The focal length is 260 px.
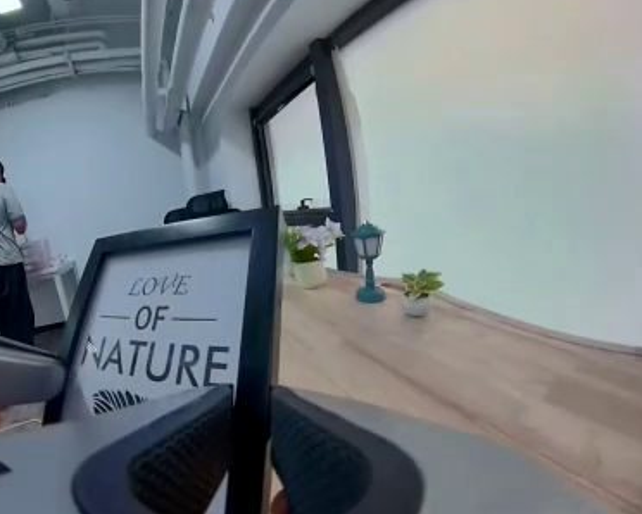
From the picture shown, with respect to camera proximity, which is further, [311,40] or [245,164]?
[245,164]

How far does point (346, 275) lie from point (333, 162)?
2.003ft

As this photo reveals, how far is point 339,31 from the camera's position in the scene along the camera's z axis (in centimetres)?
100.7

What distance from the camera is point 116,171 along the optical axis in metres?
2.08

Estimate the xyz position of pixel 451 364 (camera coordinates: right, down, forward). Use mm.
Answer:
(202, 159, 376)

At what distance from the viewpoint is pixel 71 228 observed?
1856 mm

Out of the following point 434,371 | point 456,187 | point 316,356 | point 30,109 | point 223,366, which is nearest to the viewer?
point 223,366

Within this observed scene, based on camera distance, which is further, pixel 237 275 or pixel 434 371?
pixel 434 371

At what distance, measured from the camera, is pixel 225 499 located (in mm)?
88

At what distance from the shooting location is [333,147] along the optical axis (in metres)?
1.20

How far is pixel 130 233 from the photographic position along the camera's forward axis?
0.14 m

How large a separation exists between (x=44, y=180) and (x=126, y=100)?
1244mm

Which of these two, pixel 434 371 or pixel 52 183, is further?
pixel 52 183

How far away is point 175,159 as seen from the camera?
2430mm

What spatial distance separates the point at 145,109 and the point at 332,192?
5.981 feet

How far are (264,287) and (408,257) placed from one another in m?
1.07

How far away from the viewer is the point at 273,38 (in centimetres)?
99.5

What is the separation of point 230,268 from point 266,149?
197.1 centimetres

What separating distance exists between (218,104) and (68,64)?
1646 mm

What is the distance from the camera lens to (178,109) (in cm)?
185.0

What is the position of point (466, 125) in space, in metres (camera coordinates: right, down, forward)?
(0.487, -0.417, 0.783)

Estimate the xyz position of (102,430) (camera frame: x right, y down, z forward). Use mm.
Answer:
(-59, 52, 49)

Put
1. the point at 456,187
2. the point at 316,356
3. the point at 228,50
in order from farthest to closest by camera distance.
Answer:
the point at 228,50
the point at 456,187
the point at 316,356
